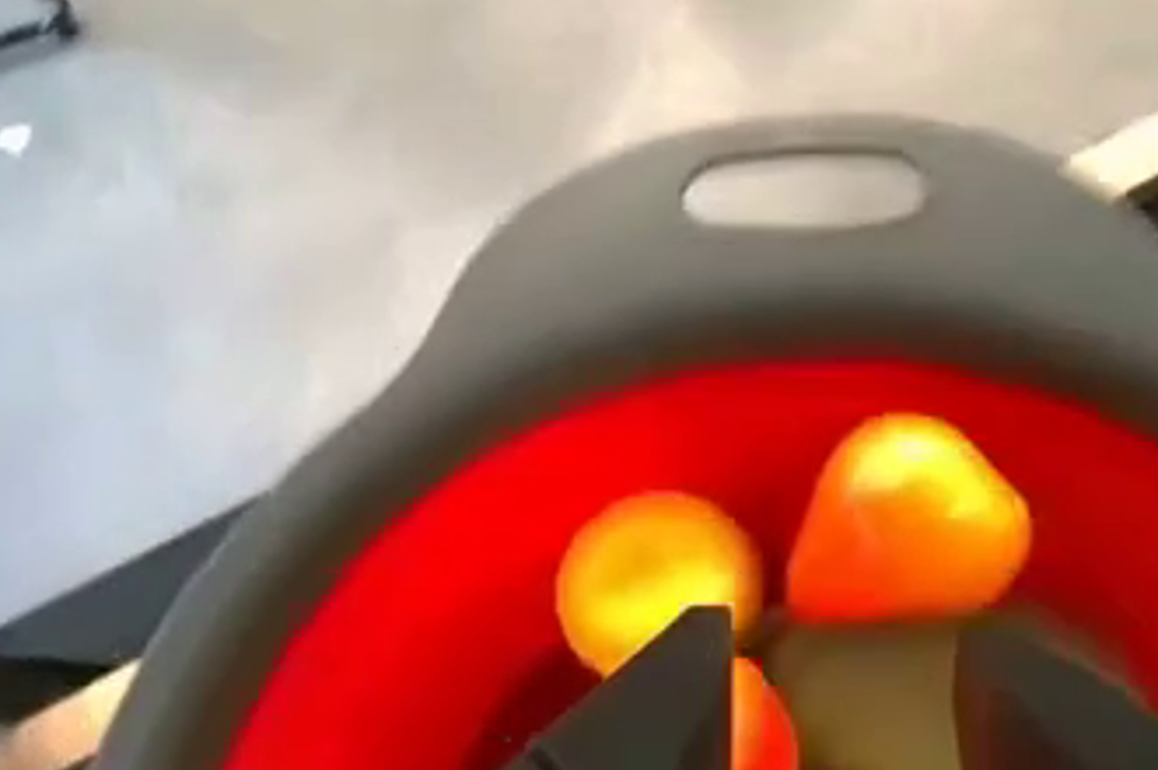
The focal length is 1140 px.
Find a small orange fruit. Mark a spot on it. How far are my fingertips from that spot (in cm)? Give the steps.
Where the fingertips would meet: at (847, 684), depth ≈ 11.0 cm
Small orange fruit: at (659, 558), depth ≈ 16.8 cm
Forward = object depth − fingertip depth = 16.8 − 11.0 = 5.8 cm
Right of the fingertips ≈ -2.2 cm
Down from the fingertips ≈ -0.8 cm
Total distance = √(forward² + right² + down²) = √(5.8² + (-2.2)² + (-0.8)²) = 6.3 cm
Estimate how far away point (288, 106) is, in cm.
139.9
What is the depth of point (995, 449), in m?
0.168
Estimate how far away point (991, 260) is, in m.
0.150
